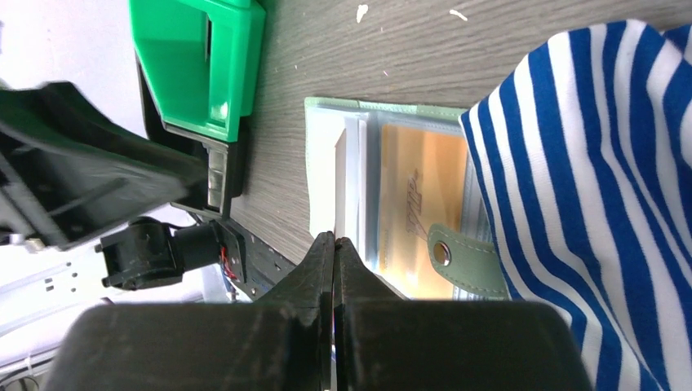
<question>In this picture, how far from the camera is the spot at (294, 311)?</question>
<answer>3.9cm</answer>
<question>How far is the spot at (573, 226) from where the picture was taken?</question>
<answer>8.5cm</answer>
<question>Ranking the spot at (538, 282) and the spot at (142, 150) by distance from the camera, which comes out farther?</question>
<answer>the spot at (142, 150)</answer>
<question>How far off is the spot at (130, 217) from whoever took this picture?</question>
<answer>22.2cm</answer>
